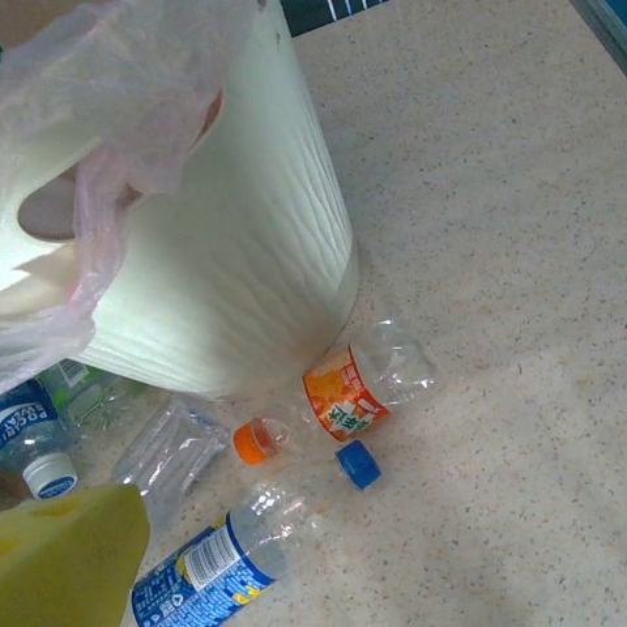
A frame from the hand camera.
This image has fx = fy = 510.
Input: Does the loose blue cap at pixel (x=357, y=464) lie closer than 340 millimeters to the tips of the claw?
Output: yep
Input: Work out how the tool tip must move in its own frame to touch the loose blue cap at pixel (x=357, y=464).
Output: left: 23 millimeters, down: 164 millimeters, forward: 193 millimeters
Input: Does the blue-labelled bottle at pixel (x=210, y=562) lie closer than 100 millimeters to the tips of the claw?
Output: nope
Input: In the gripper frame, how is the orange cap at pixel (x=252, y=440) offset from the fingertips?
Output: left: 101 millimeters, down: 171 millimeters, forward: 224 millimeters
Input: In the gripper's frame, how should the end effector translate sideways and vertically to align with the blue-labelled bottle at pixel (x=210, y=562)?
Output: left: 112 millimeters, down: 203 millimeters
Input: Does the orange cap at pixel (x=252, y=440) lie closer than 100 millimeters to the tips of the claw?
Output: nope
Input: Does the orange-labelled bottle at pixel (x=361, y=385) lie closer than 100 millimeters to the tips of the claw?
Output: nope
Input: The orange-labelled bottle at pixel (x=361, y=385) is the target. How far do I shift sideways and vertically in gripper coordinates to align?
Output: left: 21 millimeters, down: 121 millimeters
